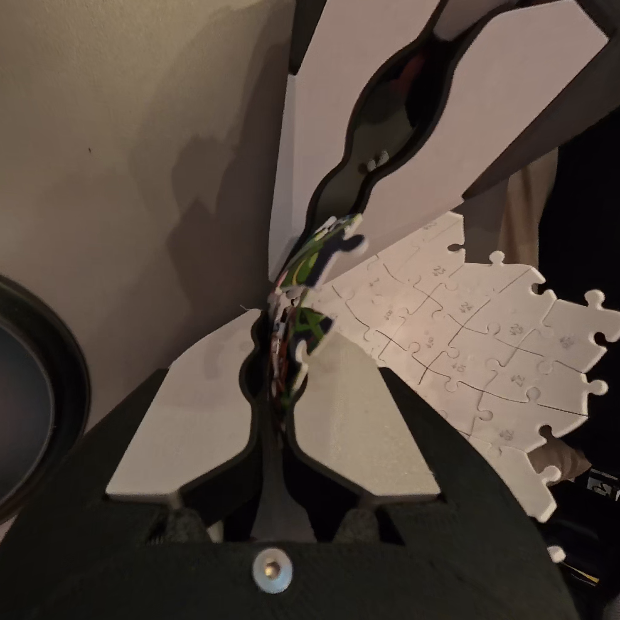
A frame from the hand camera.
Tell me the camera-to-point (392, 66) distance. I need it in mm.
~98 mm

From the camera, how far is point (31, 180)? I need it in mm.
~101 mm

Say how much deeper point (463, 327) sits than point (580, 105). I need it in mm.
~69 mm

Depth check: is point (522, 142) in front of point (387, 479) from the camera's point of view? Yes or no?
No

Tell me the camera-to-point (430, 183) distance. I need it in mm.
~105 mm

